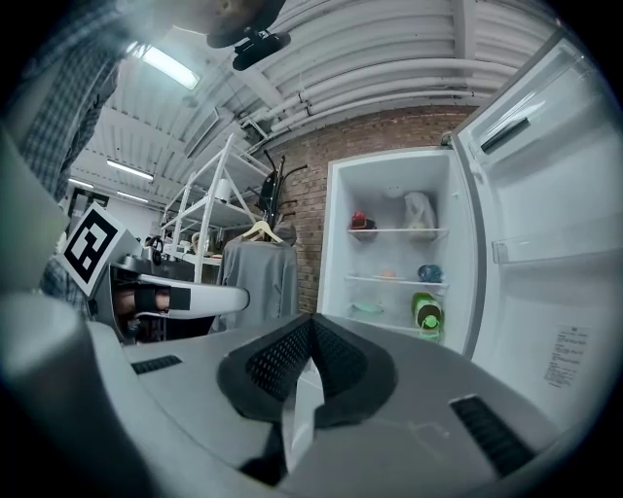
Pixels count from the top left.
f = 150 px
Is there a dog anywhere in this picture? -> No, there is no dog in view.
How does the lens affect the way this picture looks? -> It has a wide fisheye look, with curved lines and dark rounded corners.
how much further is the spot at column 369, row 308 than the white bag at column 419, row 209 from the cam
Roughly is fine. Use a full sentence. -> Compared with the white bag at column 419, row 209, the spot at column 369, row 308 is farther from the lens by 98 millimetres.
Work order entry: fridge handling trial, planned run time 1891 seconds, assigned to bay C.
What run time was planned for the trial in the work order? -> The planned run time was 1891 seconds.
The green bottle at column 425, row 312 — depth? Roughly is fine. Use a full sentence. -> From where the picture was taken, the green bottle at column 425, row 312 is about 401 millimetres away.
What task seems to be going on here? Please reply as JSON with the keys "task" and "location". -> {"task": "putting items into or taking items out of an open refrigerator with a gripper", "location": "indoor workspace"}
